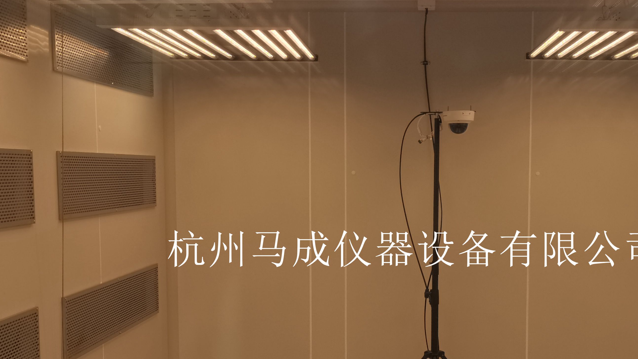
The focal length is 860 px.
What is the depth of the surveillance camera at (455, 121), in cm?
420.3
